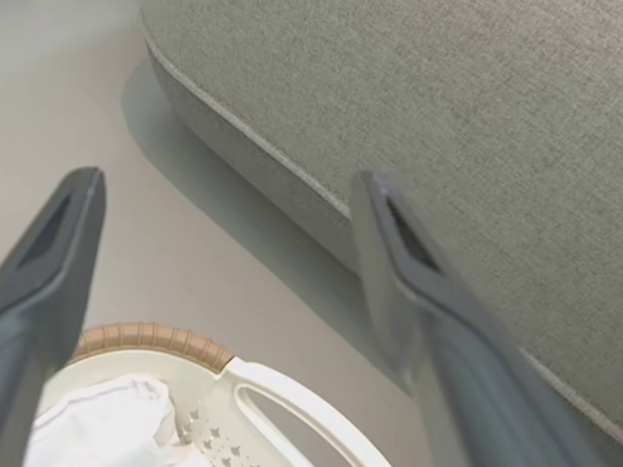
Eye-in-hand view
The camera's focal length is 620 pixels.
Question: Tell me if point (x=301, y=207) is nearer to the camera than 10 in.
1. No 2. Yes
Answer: 1

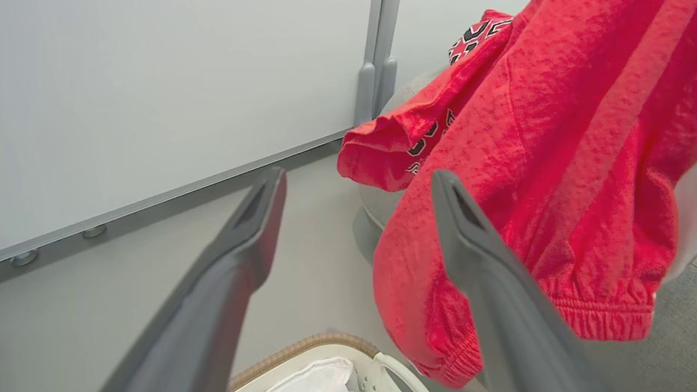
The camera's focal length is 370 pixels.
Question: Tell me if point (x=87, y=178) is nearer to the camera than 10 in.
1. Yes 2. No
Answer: 2

